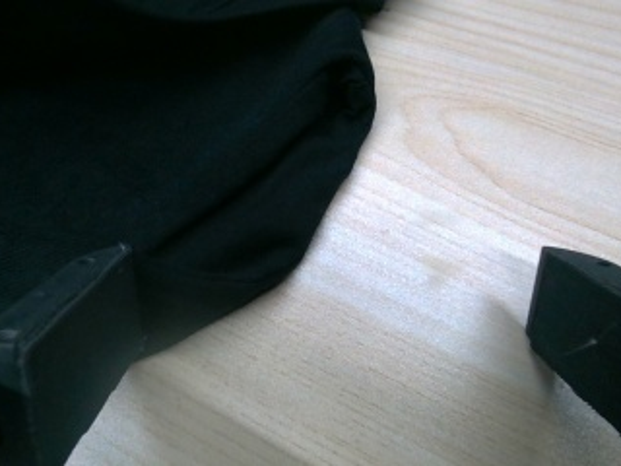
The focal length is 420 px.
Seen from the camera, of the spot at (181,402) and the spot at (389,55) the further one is the spot at (389,55).
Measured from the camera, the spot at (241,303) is 9.3 centimeters away.
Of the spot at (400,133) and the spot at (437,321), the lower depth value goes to the spot at (437,321).
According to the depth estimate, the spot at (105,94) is 12.0 centimeters from the camera.
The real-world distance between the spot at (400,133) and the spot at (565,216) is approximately 5.0 centimeters.
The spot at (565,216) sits 11.5 centimeters from the camera.
